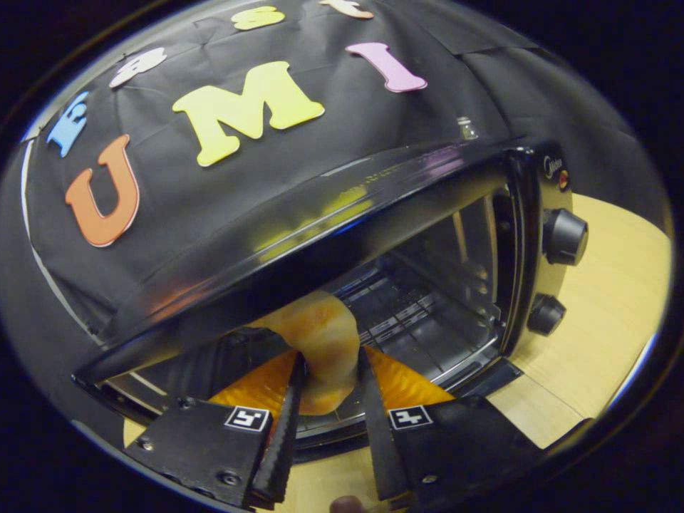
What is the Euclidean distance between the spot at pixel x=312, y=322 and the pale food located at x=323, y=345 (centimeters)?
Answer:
It comes to 1.7 cm.
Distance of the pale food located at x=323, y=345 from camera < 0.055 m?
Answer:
No.
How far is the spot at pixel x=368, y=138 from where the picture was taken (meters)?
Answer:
Maybe 0.532 m.
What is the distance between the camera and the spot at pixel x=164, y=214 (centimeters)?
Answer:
I'd estimate 42.1 cm.
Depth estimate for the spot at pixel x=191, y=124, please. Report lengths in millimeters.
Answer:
It's 398 mm away.
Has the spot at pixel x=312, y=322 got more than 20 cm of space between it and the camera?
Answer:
No.
